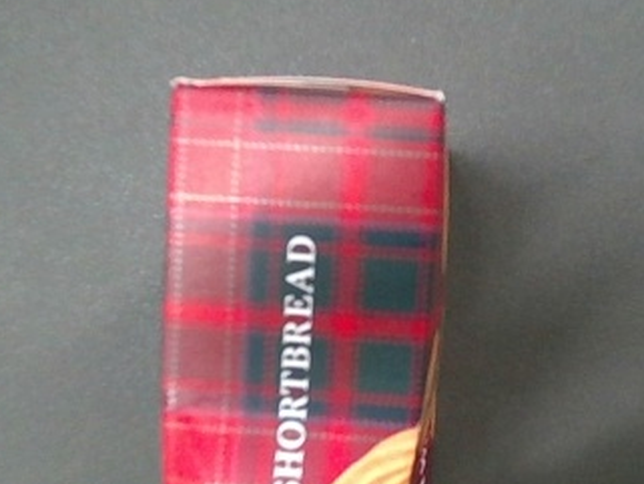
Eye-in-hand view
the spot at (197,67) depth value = 22cm.
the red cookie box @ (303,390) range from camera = 11cm.
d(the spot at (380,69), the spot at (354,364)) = 12cm.
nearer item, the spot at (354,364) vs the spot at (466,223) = The spot at (354,364).
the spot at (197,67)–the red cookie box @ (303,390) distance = 13cm.
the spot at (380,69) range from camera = 21cm.
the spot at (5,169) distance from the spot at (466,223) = 13cm.
